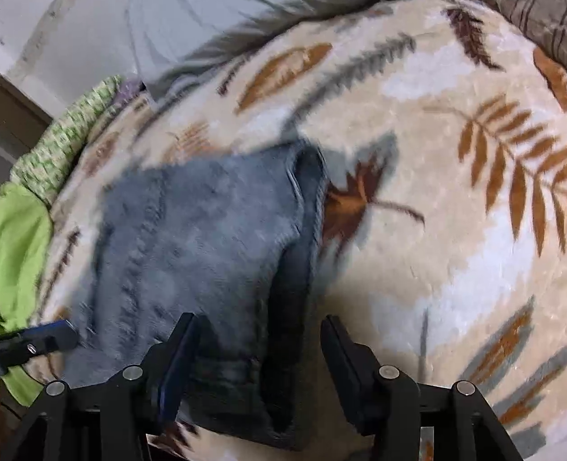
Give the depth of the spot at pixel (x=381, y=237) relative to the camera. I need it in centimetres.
The camera is 16.8 cm from the spot at pixel (x=381, y=237).
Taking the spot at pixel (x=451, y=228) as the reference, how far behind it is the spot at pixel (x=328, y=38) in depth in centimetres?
Roughly 20.8 cm farther from the camera.
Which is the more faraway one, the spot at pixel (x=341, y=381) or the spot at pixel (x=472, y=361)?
My answer is the spot at pixel (x=472, y=361).
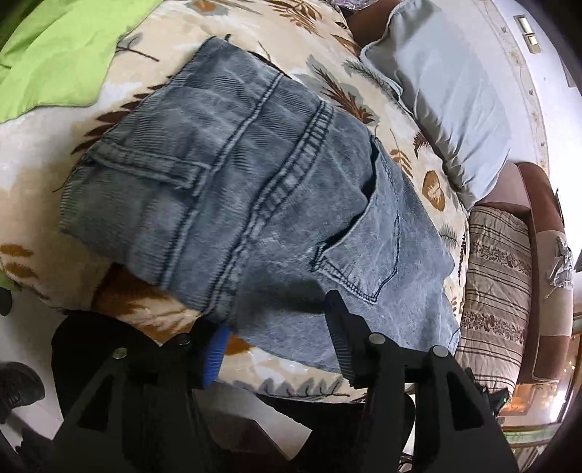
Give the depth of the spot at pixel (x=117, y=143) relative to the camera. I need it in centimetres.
The camera is 7.9 cm from the spot at pixel (x=117, y=143).
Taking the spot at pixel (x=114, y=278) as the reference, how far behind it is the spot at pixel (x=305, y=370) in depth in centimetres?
Roughly 6.9 cm farther from the camera.
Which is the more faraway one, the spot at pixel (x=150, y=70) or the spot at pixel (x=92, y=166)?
My answer is the spot at pixel (x=150, y=70).
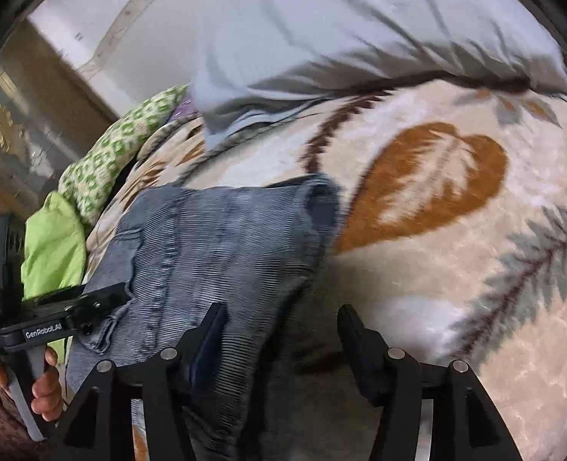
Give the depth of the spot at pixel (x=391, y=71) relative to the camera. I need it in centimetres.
The camera is 21.1 cm from the spot at pixel (x=391, y=71).
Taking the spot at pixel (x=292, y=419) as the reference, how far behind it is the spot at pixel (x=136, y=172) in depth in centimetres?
Roughly 39.8 cm farther from the camera.
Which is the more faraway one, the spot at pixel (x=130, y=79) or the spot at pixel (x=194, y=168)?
My answer is the spot at pixel (x=130, y=79).
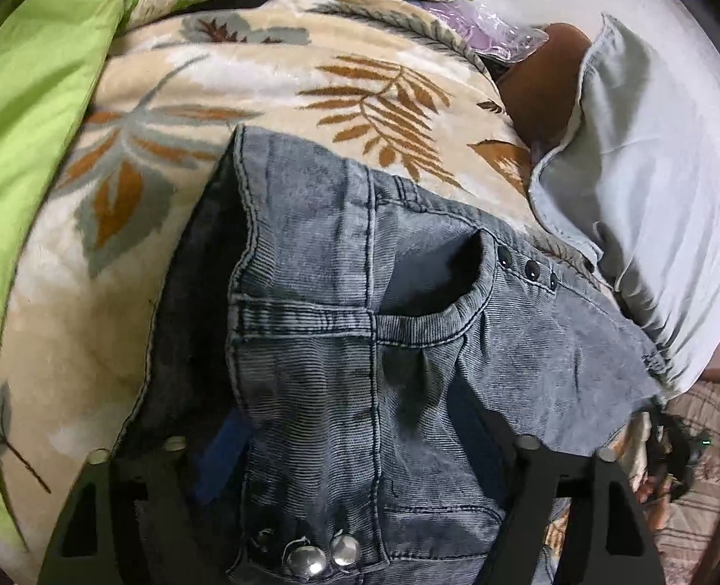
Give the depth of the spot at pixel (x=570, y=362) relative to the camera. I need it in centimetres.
The camera is 19.5 cm from the spot at pixel (x=570, y=362).
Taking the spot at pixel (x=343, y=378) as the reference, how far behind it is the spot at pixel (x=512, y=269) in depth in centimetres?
Roughly 5.6 cm farther from the camera.
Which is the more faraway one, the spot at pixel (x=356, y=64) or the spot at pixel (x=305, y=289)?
My answer is the spot at pixel (x=356, y=64).
